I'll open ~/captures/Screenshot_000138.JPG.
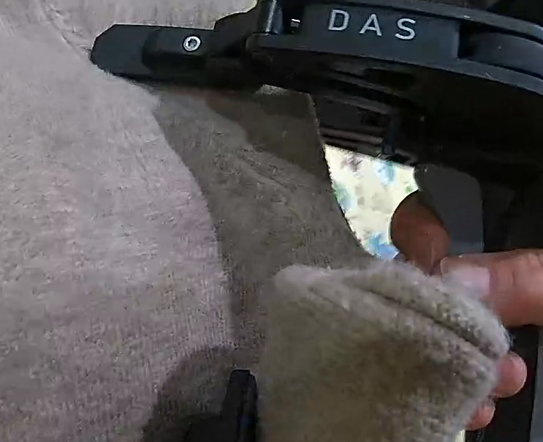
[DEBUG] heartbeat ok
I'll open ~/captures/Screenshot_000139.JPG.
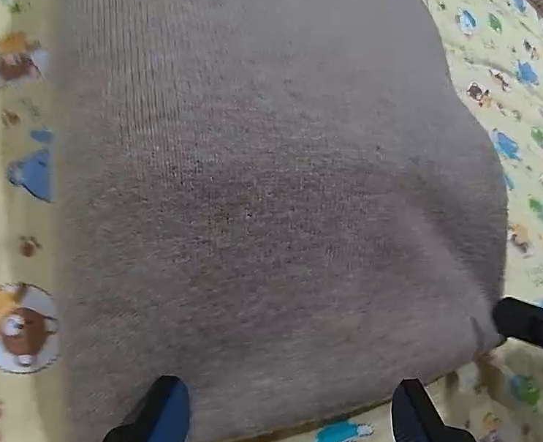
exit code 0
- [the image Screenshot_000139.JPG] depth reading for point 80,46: 122 millimeters.
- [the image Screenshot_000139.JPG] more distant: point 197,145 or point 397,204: Point 397,204.
